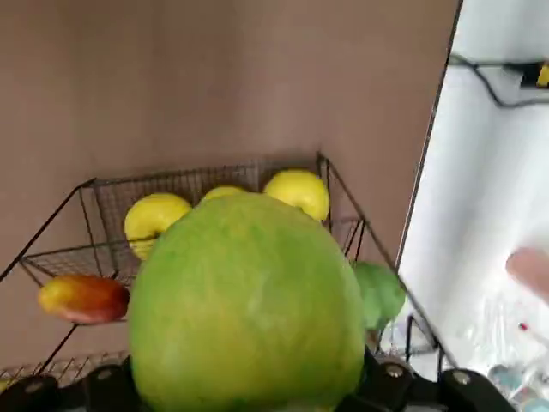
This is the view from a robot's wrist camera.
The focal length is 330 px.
Depth of the spot at x=399, y=107 minus depth of the spot at x=461, y=379?
Roughly 19.2 inches.
How far would I have to move to get from the spot at x=473, y=311 to the spot at x=461, y=379 in a straight line?
Roughly 30.4 inches.
how about the spot at x=325, y=21, is it farther than 9 inches from the camera
Yes or no?
Yes.
Quick one: depth of the spot at x=71, y=307?
Roughly 15.0 inches.
hey which is further back, the spot at x=473, y=311 or the spot at x=27, y=304
The spot at x=473, y=311.
